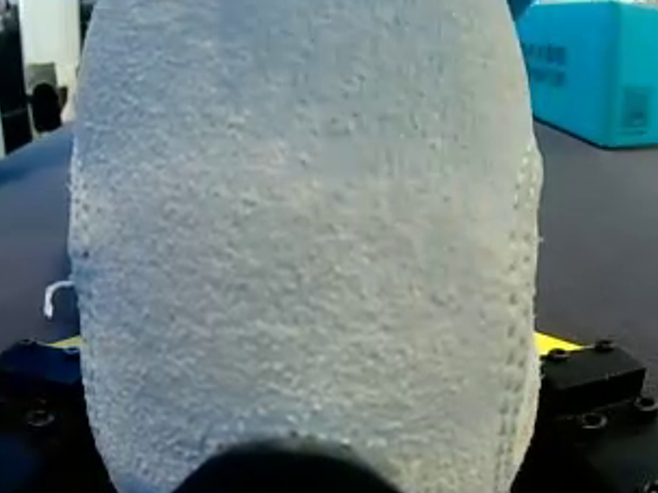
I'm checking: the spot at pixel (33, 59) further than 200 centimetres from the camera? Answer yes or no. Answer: Yes
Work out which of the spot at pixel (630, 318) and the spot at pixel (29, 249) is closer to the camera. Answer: The spot at pixel (630, 318), it seems.
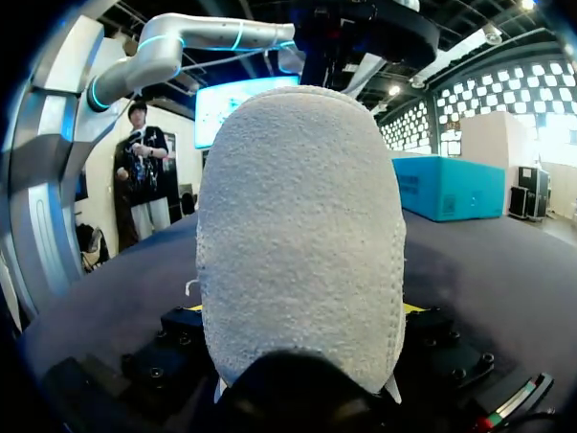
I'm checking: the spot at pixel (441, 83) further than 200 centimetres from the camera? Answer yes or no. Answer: Yes
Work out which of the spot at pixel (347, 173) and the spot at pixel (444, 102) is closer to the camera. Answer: The spot at pixel (347, 173), it seems.
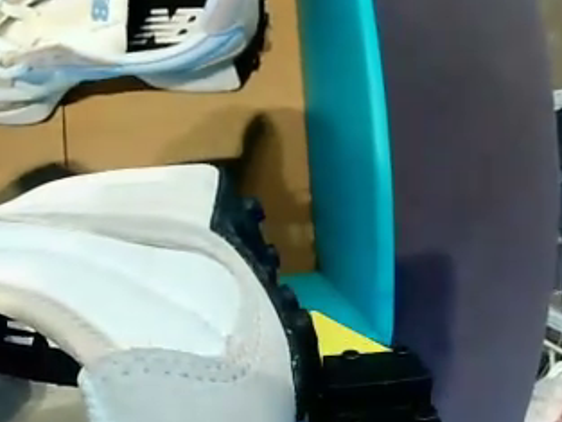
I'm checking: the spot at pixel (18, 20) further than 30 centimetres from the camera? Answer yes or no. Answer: No
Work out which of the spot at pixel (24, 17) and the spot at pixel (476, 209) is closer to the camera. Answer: The spot at pixel (24, 17), it seems.
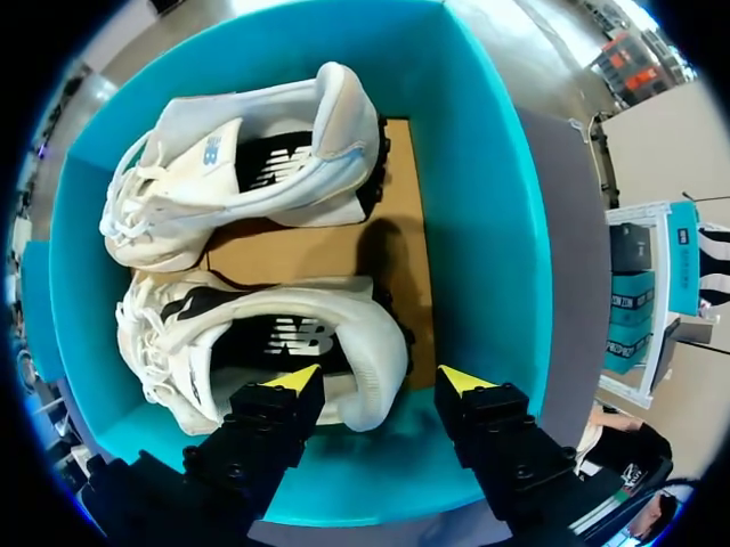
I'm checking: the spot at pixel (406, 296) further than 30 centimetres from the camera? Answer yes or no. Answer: No
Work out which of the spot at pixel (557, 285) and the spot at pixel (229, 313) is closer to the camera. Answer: The spot at pixel (229, 313), it seems.
